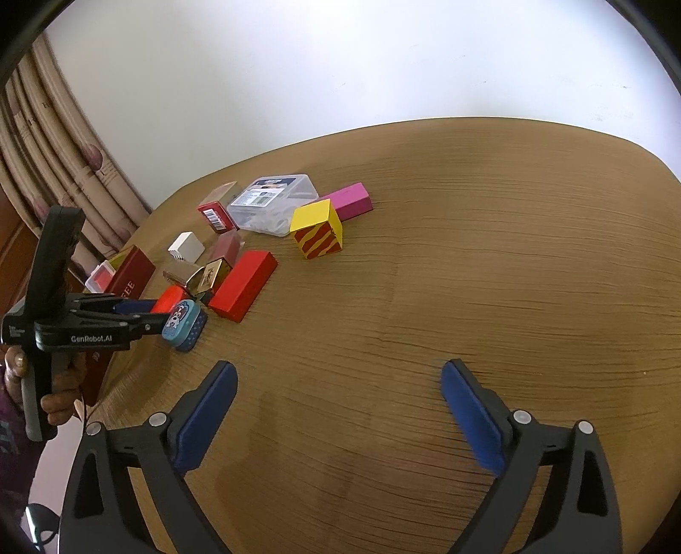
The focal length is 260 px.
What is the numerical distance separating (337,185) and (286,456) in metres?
0.251

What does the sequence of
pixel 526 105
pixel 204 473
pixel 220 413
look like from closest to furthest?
pixel 220 413
pixel 204 473
pixel 526 105

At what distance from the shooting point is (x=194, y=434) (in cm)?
6.5

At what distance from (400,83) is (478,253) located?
34.0 centimetres

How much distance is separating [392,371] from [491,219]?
0.129 metres

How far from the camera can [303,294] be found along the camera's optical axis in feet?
0.599

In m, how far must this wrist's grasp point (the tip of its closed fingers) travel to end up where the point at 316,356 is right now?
0.023

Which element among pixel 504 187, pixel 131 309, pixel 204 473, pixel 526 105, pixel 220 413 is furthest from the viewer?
pixel 526 105

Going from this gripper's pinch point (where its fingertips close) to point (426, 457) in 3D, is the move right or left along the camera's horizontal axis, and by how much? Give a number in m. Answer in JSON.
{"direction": "right", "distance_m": 0.036}

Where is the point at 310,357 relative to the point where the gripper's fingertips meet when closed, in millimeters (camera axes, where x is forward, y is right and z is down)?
(19, -19, 3)

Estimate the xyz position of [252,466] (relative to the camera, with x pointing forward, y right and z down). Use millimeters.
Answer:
(116, -49, 98)

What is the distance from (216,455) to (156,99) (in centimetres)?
77.1

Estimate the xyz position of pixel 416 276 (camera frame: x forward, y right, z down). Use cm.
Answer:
(15.8, 4.7, -0.7)

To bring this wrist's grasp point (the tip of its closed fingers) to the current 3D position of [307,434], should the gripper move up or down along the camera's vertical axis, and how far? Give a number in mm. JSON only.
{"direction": "down", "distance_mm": 38}

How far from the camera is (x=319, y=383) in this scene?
13.6 centimetres

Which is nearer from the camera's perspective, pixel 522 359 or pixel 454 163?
pixel 522 359

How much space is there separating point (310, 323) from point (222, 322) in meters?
0.082

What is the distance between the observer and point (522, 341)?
108 millimetres

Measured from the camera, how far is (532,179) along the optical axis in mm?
175

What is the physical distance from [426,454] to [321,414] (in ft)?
0.186

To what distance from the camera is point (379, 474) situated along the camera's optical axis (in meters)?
0.096

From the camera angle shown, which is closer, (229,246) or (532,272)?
(532,272)

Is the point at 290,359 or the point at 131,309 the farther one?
the point at 131,309

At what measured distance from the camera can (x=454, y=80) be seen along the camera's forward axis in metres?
0.275

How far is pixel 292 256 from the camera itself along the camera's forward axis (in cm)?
21.3

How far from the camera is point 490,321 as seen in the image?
0.122 meters

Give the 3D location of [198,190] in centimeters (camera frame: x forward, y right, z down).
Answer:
(51.2, -32.7, -22.7)
